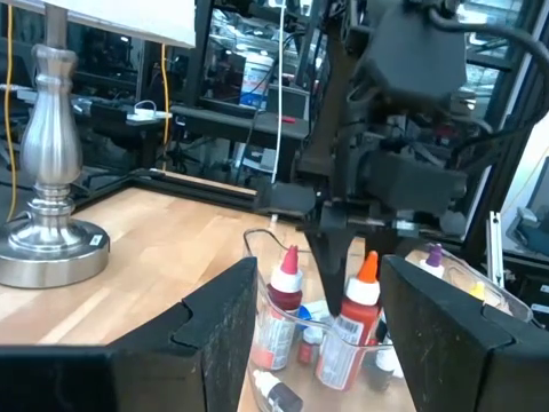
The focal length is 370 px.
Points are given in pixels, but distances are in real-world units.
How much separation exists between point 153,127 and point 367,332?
7.183 feet

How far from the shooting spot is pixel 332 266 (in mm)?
287

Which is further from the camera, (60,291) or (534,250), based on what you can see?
(534,250)

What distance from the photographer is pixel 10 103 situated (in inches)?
76.16

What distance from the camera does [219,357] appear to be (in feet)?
0.217

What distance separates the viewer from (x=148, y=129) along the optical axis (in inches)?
88.09

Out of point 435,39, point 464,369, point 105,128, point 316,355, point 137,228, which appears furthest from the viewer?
point 105,128

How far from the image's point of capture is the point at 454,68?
0.235m

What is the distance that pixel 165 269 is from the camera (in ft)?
1.609

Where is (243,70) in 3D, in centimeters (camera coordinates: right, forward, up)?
(-12.4, 148.7, 53.9)

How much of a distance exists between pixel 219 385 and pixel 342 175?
23.6 centimetres

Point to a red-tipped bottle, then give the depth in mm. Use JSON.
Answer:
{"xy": [285, 300], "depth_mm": 307}

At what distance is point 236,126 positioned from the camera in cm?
107.3

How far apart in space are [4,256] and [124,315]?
0.462 ft

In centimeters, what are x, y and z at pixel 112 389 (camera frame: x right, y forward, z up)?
(-1.6, 3.6, -1.8)

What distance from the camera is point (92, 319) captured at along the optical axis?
368mm

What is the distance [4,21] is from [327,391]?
271.8 cm
